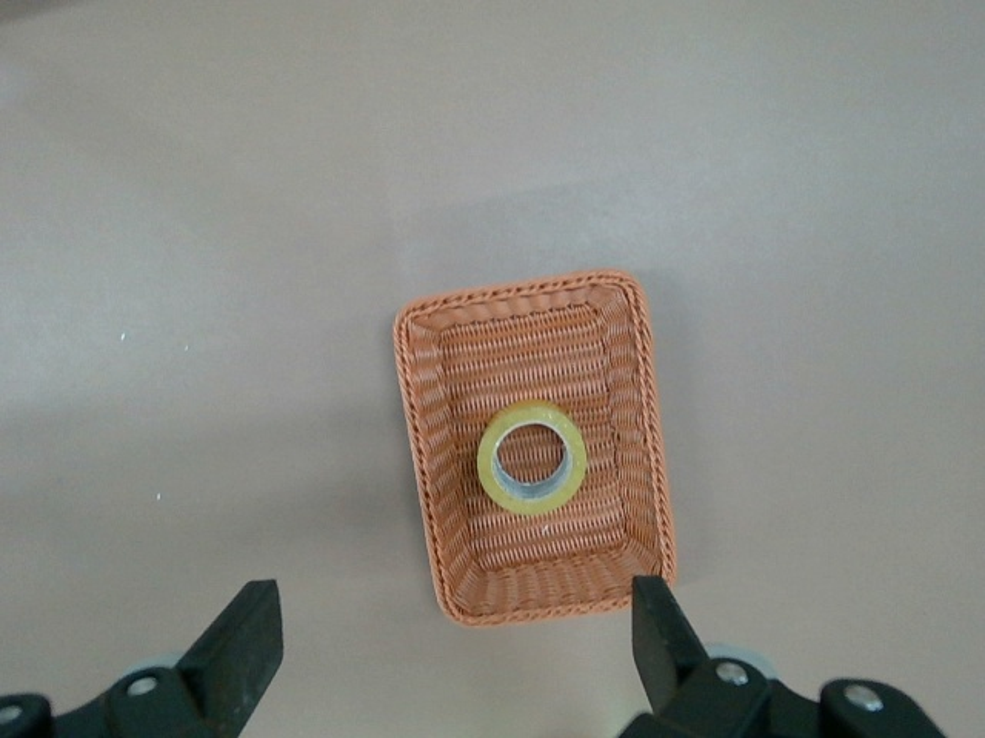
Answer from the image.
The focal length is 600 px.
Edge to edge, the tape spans 10.9 cm.
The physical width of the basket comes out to 24.1 cm.
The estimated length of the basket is 33.9 cm.
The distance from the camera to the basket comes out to 62.4 cm.
